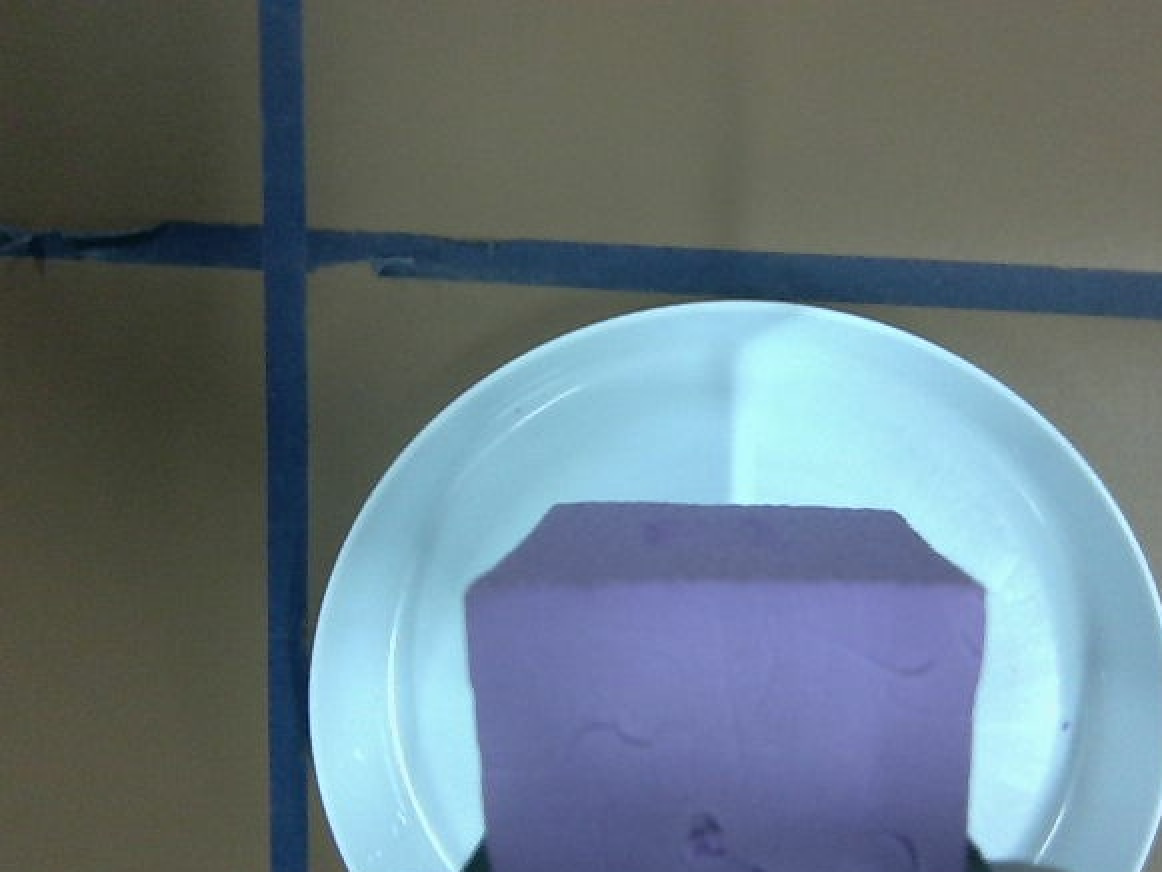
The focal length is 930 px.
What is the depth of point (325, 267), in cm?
20.9
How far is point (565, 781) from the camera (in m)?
0.105
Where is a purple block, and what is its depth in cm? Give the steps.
Position in the image: (727, 691)
Edges: (479, 732), (969, 732)
Apparent size = 969 - 479 = 490 px
Physical size ~ 5.5 cm
Distance from the camera = focal length * physical size / apparent size = 930 * 5.5 / 490 = 10.4 cm
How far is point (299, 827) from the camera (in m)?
0.232
